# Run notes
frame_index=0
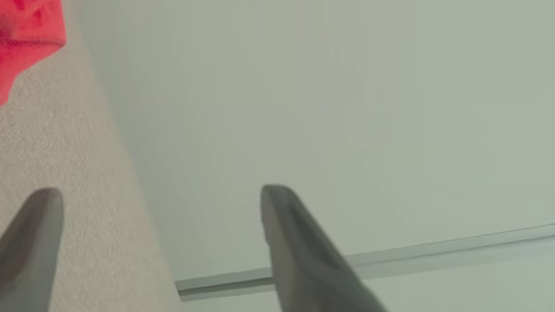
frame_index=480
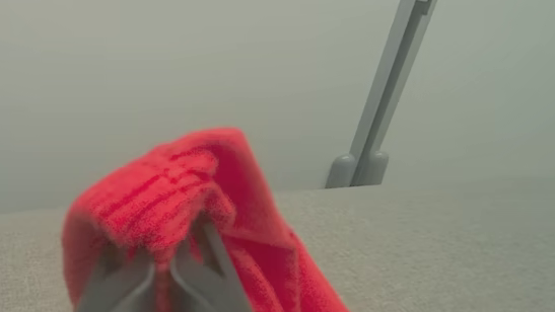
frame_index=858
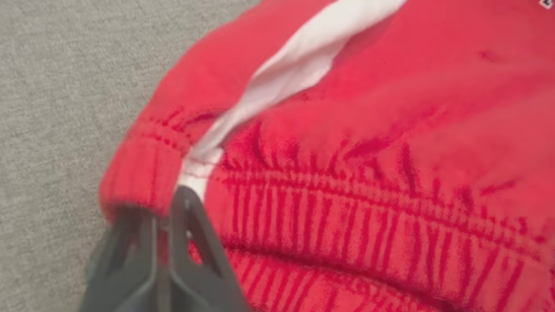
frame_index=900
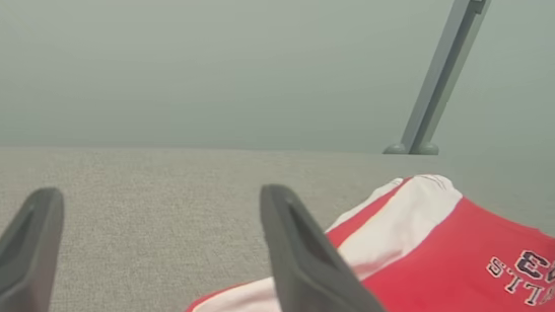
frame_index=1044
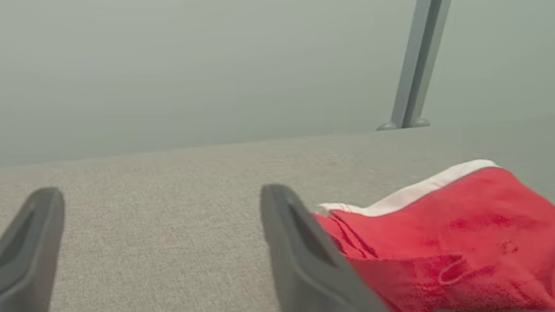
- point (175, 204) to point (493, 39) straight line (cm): 75.2
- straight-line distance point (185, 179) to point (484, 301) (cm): 25.5
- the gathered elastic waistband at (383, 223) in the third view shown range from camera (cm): 13.0
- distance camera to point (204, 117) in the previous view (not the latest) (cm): 75.5
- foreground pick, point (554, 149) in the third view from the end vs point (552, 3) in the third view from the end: point (554, 149) in the third view from the end
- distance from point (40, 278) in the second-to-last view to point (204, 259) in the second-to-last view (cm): 22.4
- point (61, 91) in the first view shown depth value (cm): 30.5
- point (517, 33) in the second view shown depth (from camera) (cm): 86.5
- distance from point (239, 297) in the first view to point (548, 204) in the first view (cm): 55.5
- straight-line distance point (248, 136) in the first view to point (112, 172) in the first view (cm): 43.8
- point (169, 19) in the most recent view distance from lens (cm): 69.4
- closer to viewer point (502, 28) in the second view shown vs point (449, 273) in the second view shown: point (449, 273) in the second view shown
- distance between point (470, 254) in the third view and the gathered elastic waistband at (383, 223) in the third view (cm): 2.1
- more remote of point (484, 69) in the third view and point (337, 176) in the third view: point (484, 69) in the third view
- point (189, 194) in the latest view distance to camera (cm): 38.5
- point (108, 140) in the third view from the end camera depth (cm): 15.3
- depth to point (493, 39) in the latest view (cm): 93.4
